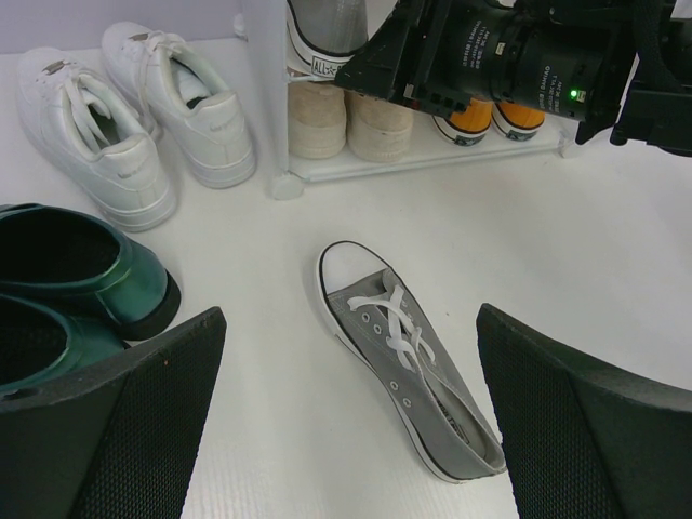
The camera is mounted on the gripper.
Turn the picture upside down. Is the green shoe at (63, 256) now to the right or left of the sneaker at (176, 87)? right
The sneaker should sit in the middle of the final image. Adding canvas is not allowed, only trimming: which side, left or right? right
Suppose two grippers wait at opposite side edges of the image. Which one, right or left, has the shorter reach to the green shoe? left
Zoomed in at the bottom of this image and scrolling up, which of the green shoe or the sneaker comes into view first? the green shoe
